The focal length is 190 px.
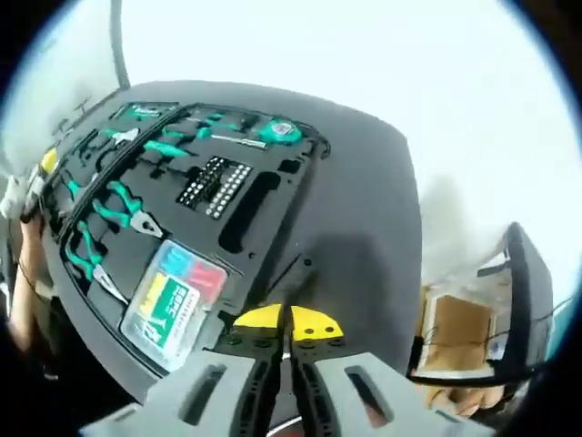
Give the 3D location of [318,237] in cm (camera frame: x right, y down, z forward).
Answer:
(3.2, 2.1, 20.7)

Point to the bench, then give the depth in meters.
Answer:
(373,209), 0.243 meters

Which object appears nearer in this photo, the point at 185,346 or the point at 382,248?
the point at 185,346

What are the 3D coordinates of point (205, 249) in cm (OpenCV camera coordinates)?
(-7.5, 2.9, 16.2)

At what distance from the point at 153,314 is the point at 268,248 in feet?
0.413

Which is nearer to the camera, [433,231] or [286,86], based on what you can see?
[286,86]

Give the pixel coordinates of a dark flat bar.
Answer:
(281, 275)

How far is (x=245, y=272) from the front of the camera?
153 millimetres

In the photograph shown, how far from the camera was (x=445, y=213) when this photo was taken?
0.561 metres

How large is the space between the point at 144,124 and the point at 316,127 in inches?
13.79

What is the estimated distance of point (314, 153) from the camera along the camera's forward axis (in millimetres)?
270

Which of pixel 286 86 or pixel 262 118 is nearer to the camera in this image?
pixel 262 118

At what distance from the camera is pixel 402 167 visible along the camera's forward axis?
31.5 cm

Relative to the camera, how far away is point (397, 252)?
214mm

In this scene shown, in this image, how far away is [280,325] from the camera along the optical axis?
3.35 inches

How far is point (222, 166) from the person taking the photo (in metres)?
0.223

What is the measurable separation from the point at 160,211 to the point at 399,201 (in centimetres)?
32.5

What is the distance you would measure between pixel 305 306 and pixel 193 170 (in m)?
0.201

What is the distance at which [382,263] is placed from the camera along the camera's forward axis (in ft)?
0.664
